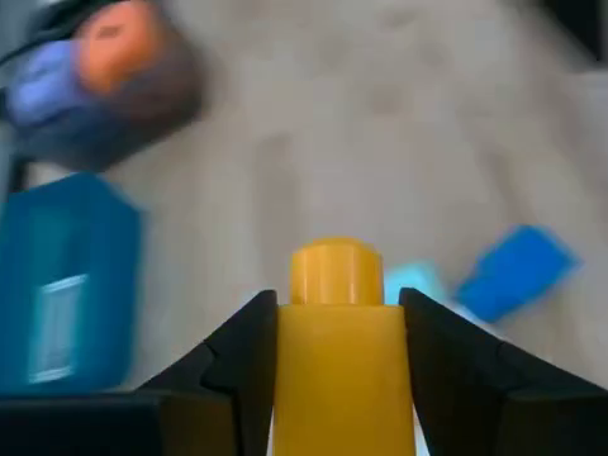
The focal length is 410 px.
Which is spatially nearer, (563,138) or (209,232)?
(563,138)

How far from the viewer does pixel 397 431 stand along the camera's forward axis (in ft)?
0.275

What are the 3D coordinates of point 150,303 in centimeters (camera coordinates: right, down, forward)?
(-13.6, 6.7, 35.8)

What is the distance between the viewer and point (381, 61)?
0.350 meters

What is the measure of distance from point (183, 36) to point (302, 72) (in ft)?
0.424

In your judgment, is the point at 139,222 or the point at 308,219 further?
the point at 139,222

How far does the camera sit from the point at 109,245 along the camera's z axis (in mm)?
341

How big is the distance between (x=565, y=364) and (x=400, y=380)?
0.637ft

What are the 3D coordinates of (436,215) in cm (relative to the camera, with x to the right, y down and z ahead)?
(9.2, -0.8, 28.7)

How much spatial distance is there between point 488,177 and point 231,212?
20.5 cm

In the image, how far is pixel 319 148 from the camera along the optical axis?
344mm

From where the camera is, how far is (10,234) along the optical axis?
15.03 inches

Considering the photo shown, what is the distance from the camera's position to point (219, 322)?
0.324 metres

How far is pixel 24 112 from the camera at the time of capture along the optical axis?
402mm

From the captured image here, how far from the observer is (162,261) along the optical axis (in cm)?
36.9

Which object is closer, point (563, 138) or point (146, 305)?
point (563, 138)

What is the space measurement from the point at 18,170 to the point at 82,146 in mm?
152
